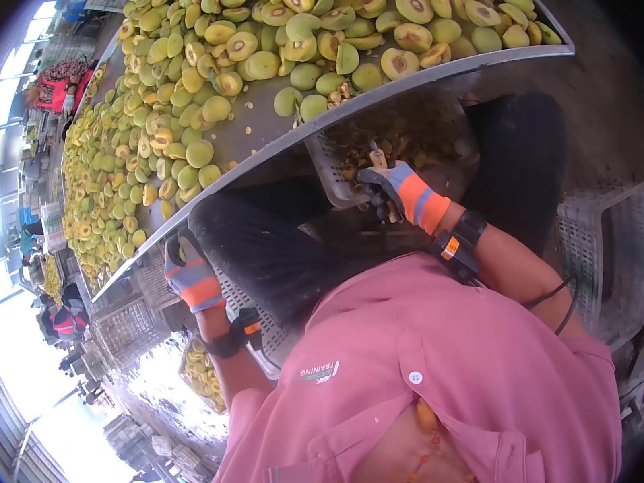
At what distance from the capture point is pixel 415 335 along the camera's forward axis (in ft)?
0.619

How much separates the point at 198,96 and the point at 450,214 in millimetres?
542

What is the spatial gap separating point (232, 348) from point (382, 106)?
61.6cm

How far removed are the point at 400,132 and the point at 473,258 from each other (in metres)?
0.420

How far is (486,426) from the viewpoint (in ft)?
0.335

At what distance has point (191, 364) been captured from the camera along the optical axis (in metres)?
0.985

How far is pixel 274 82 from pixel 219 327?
44.9cm

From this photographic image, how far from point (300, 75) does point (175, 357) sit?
226.9 cm

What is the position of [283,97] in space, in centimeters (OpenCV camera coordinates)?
(-6.6, -25.7, 38.4)

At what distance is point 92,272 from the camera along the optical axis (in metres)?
1.008

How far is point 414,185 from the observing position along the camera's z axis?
316mm

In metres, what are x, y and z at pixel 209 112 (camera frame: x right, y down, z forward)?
(-0.228, -0.268, 0.420)

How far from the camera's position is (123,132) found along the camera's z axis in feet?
1.909

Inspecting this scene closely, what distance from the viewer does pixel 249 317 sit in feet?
1.218

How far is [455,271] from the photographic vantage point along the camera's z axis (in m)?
0.274

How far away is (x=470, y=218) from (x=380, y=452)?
0.279 meters

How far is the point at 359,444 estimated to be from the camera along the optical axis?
12.3cm

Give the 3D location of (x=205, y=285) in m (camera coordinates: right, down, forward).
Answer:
(-0.166, 0.061, 0.322)
